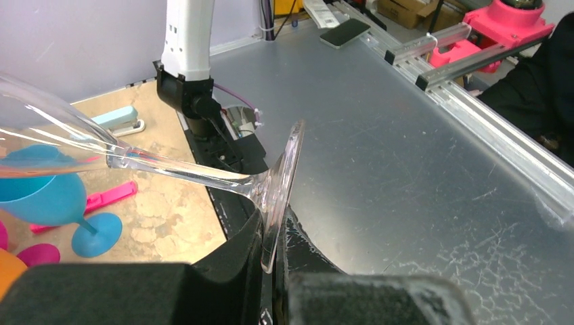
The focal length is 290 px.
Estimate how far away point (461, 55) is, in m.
0.738
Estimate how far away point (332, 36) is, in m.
0.773
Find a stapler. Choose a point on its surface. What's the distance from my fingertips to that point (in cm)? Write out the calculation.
Where the fingertips would meet: at (275, 214), depth ~ 14.8 cm
Stapler: at (120, 121), depth ~ 56.3 cm
Ahead = object depth - fingertip depth = 56.3 - 14.8 = 41.5 cm
Right of the fingertips ~ -32.5 cm
Down from the fingertips ~ -11.0 cm
Distance = sqrt(ahead**2 + right**2 + down**2) = sqrt(41.5**2 + (-32.5)**2 + (-11.0)**2) = 53.8 cm
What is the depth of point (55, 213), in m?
0.345
